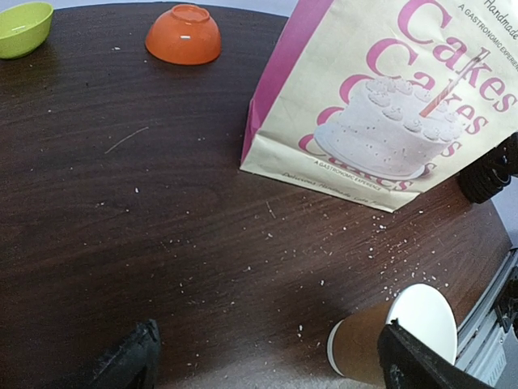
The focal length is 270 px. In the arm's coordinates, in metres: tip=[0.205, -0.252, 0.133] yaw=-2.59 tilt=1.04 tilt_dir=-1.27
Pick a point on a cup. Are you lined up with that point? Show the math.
Cup: at (422, 309)
Where the gripper would land, going straight down: (210, 345)
Error right in the image ≈ 0.139 m
Error up in the image ≈ 0.018 m
Image right, in the arm's axes = (cos(yaw), sin(yaw)) = (cos(-2.59), sin(-2.59)) = (-0.852, -0.524)
Image up, in the arm's axes = (-sin(yaw), cos(yaw)) = (0.524, -0.852)
Move = error right × image right + error up × image up = 0.139 × (-0.852, -0.524) + 0.018 × (0.524, -0.852) = (-0.109, -0.088) m
Goal = tip + move = (0.205, -0.252) + (-0.109, -0.088) = (0.096, -0.340) m
Length of the move = √((-0.109)² + (-0.088)²) = 0.140 m
Lined up (within 0.02 m)? 0.140 ≥ 0.02, so no
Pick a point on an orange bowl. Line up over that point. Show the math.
Orange bowl: at (184, 36)
Where the gripper would land, going straight down: (210, 345)
Error right in the image ≈ -0.091 m
Error up in the image ≈ 0.341 m
Image right, in the arm's axes = (cos(yaw), sin(yaw)) = (cos(-2.59), sin(-2.59)) = (-0.852, -0.524)
Image up, in the arm's axes = (-sin(yaw), cos(yaw)) = (0.524, -0.852)
Move = error right × image right + error up × image up = -0.091 × (-0.852, -0.524) + 0.341 × (0.524, -0.852) = (0.256, -0.243) m
Goal = tip + move = (0.205, -0.252) + (0.256, -0.243) = (0.461, -0.495) m
Length of the move = √(0.256² + (-0.243)²) = 0.353 m
Lined up before moving (within 0.02 m)? 0.353 ≥ 0.02, so no
